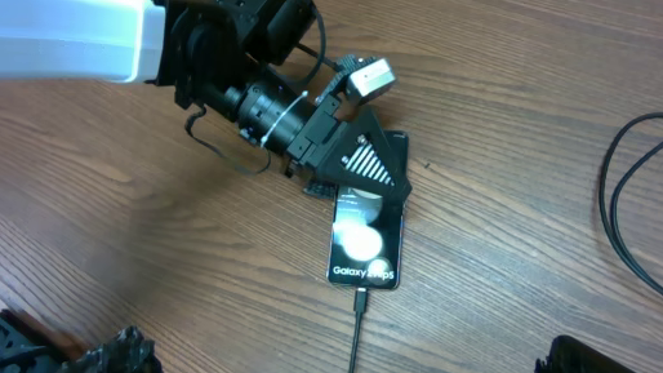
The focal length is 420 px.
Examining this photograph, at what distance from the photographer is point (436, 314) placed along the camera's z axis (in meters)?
0.391

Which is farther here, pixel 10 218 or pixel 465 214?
pixel 10 218

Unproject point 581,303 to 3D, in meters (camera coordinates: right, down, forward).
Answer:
(0.227, 0.107, 0.363)

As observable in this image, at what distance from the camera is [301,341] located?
41.4 centimetres

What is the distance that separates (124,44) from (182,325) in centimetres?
30.6

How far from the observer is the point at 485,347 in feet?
1.219

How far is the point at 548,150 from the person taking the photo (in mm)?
411

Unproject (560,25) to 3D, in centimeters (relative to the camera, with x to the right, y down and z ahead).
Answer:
(25.2, -17.7, 45.0)

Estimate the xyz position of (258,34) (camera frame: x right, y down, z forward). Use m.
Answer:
(-0.058, -0.122, 0.345)

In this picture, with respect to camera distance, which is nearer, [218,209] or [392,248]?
[392,248]

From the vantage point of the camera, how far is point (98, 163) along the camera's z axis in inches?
21.41

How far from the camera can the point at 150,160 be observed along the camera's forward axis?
0.525m

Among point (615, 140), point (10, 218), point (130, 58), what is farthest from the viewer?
point (10, 218)

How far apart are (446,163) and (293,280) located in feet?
0.661

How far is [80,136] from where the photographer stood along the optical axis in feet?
1.851

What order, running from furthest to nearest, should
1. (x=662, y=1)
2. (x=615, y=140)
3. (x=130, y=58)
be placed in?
(x=662, y=1) > (x=615, y=140) > (x=130, y=58)

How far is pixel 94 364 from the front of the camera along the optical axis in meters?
0.076

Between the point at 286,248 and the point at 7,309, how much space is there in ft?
1.157

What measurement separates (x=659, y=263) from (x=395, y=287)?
0.790ft

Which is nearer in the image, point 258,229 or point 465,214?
point 465,214

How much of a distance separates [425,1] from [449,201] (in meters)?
0.249

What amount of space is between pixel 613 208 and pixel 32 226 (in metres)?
0.659

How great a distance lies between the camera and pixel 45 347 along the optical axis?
1.507 ft
